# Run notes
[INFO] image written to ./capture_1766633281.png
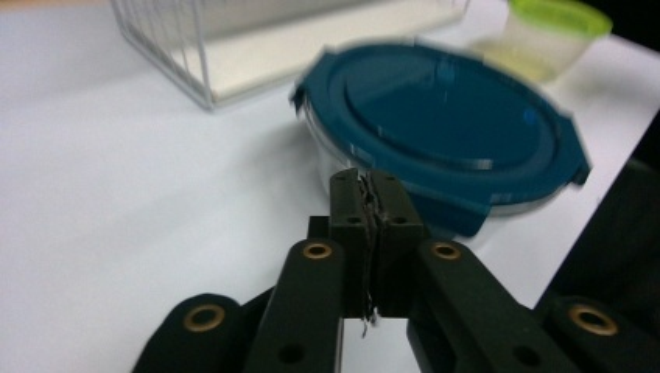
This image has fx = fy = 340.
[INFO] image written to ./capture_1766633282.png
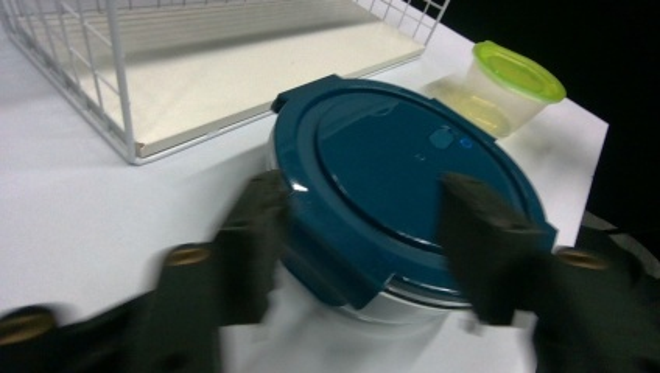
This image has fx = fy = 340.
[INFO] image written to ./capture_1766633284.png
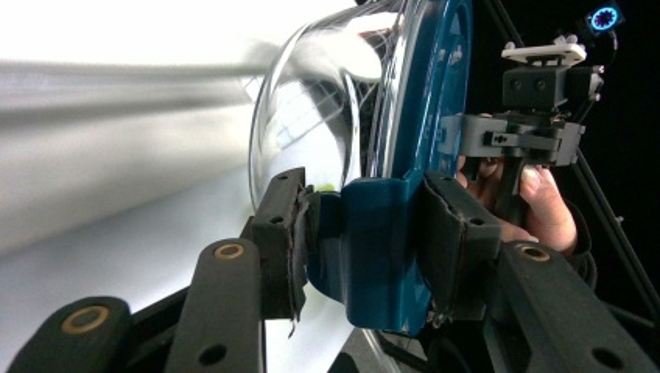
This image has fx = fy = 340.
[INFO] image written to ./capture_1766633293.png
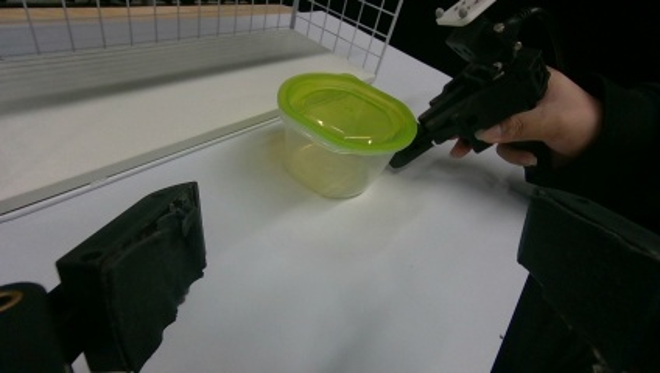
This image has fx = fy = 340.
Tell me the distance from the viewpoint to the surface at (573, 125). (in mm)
268 mm
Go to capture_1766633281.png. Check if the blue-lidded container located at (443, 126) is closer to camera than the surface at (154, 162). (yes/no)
yes
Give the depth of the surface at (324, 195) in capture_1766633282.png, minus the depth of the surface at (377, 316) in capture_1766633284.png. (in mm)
36 mm
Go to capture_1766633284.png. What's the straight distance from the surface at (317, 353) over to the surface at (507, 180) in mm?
271 mm
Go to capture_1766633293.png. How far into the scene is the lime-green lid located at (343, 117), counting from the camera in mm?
278 mm
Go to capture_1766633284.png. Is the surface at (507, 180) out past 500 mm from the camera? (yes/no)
no
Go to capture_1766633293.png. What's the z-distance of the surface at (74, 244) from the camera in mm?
183 mm
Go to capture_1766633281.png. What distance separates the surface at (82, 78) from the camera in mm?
272 mm
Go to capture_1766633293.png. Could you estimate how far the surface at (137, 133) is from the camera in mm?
241 mm
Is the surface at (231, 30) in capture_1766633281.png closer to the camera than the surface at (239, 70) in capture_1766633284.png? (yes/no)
yes
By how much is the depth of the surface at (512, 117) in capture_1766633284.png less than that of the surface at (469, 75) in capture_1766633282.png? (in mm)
95 mm
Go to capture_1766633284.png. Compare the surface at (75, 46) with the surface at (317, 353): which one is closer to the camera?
the surface at (75, 46)
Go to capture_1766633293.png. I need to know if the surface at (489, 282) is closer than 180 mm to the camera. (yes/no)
no
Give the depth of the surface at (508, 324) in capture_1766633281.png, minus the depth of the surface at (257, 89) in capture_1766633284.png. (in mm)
-425 mm
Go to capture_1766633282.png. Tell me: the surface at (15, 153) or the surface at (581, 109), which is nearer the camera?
the surface at (15, 153)
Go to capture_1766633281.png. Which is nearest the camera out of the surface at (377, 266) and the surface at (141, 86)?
the surface at (377, 266)
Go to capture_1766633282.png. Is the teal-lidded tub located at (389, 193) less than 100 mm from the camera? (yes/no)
no
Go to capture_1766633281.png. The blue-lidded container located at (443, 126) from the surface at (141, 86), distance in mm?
242 mm
